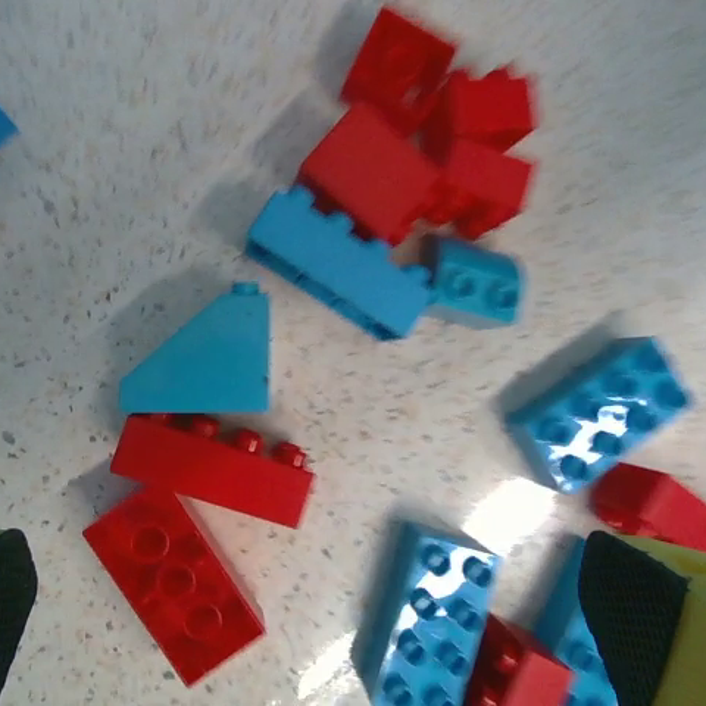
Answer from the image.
* **hand move to the light blue brick at (418, 653):** right by 4.0 centimeters / down by 11.4 centimeters / forward by 6.5 centimeters
